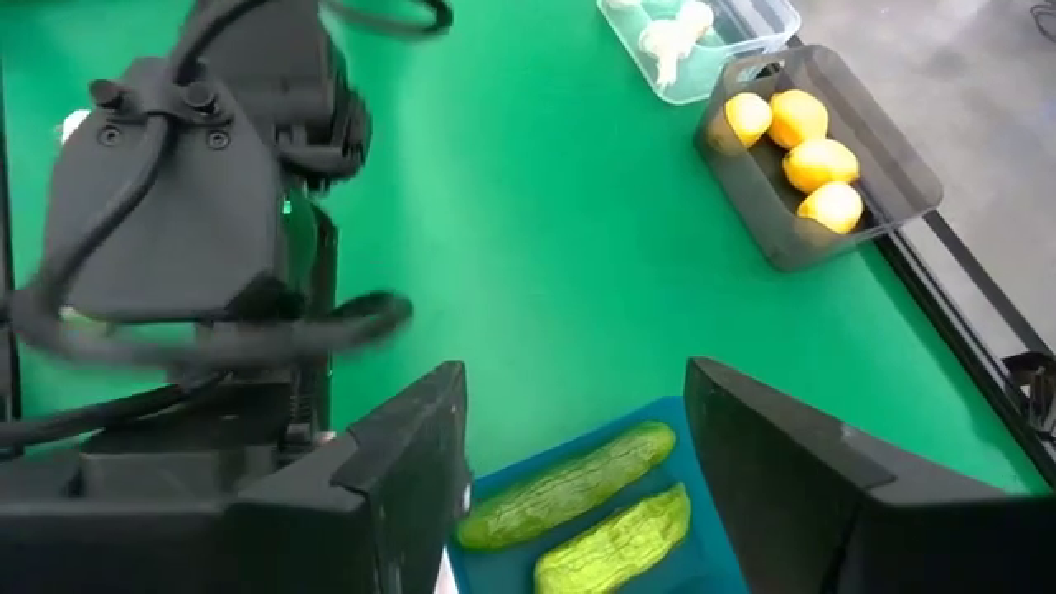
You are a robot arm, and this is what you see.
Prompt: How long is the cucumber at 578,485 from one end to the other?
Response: close to 16.6 cm

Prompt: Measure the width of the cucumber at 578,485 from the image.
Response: Looks like 3.4 cm.

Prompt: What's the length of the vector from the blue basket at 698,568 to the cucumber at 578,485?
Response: Roughly 11.2 cm.

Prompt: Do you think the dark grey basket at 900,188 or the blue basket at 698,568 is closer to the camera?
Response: The blue basket, it seems.

